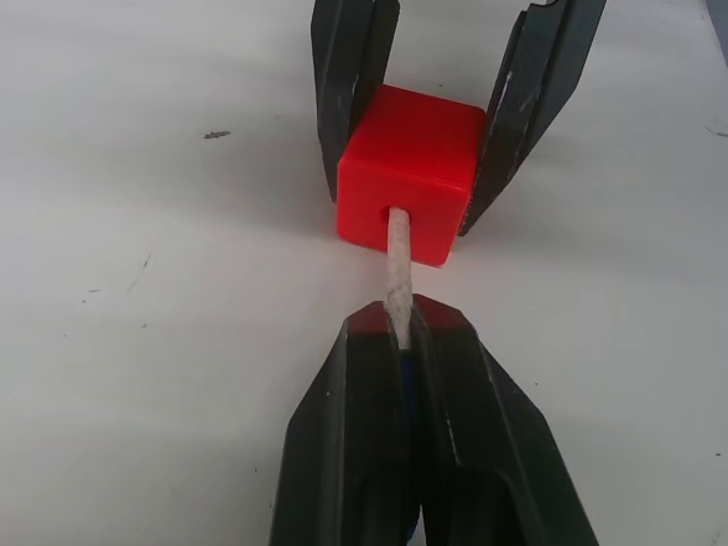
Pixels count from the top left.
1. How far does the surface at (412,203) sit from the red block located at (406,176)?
about 0.7 centimetres
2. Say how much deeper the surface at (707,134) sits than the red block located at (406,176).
about 5.2 centimetres
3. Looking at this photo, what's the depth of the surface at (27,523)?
about 8.6 centimetres
